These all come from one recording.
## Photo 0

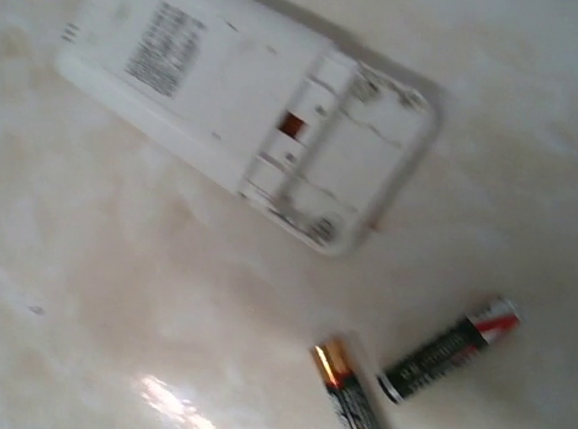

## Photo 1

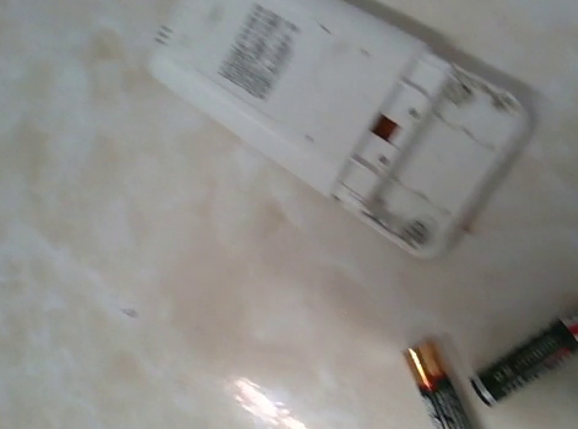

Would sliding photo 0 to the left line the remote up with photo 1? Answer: no
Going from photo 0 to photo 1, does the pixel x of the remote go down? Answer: no
